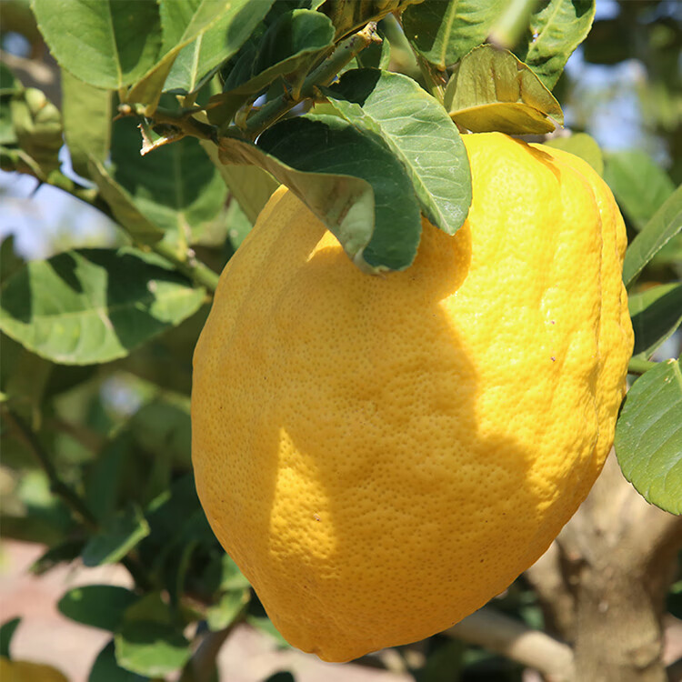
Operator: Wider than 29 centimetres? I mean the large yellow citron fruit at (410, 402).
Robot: Nope
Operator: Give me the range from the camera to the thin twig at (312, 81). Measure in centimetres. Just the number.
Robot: 35.0
